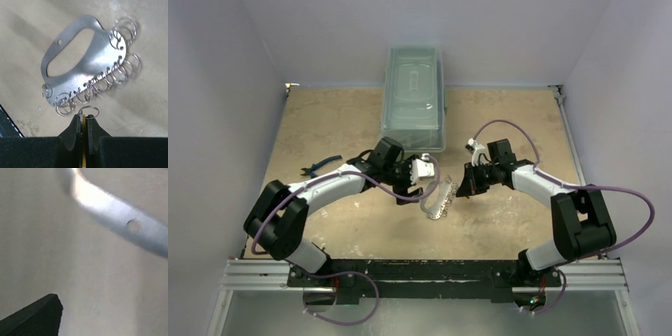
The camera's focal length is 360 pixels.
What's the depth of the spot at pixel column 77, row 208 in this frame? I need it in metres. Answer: Approx. 0.224 m.
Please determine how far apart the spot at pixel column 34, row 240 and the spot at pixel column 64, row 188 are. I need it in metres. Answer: Approx. 0.037 m.
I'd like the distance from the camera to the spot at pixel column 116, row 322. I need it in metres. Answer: Approx. 0.220 m.
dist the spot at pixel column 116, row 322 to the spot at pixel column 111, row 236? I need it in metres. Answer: Approx. 0.053 m.
